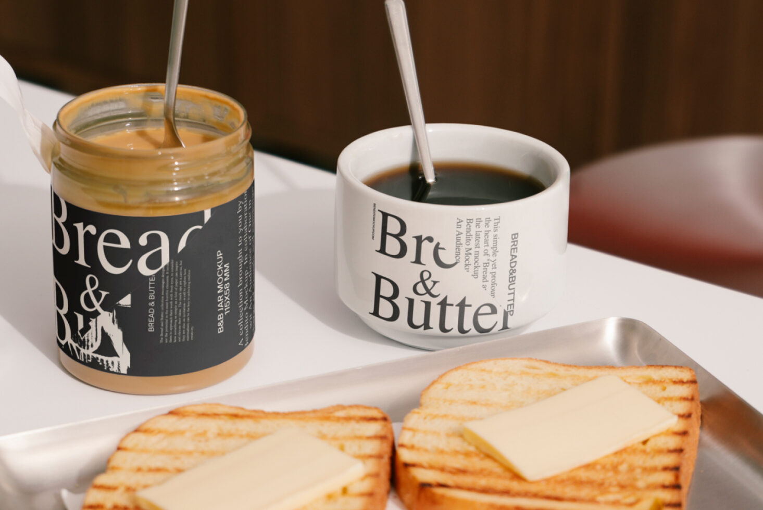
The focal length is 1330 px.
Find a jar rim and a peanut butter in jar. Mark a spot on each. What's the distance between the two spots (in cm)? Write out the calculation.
Jar rim: at (140, 153), depth ≈ 45.9 cm
Peanut butter in jar: at (152, 240), depth ≈ 46.8 cm
Gap across the image ≈ 3.0 cm
Depth gap = 46.8 - 45.9 = 0.9 cm
Total distance = √(gap across the image² + depth gap²) = √(3.0² + 0.9²) = 3.1 cm
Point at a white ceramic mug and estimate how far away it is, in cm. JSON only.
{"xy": [449, 241], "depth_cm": 50.3}
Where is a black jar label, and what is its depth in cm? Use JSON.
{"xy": [153, 287], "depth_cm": 47.5}
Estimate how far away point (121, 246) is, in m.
0.47
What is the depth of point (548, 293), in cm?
53.0
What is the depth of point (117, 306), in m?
0.48
